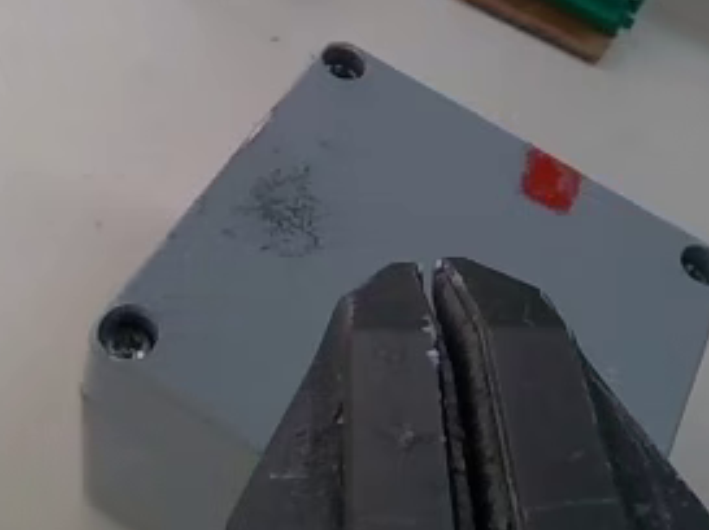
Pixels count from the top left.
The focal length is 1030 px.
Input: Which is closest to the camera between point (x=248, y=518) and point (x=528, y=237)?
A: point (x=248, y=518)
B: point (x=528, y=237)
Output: A: point (x=248, y=518)
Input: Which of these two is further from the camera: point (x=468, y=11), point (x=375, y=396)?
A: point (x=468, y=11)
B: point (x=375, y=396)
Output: A: point (x=468, y=11)
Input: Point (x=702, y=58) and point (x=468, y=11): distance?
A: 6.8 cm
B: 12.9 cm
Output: A: 6.8 cm
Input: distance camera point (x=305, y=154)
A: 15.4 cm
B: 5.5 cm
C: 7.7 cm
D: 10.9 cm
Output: A: 15.4 cm
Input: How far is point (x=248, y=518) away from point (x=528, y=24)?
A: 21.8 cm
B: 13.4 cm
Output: A: 21.8 cm
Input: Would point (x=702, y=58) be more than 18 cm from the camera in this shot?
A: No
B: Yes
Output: B: Yes
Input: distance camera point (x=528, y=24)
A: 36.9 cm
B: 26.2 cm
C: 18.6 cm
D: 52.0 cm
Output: B: 26.2 cm
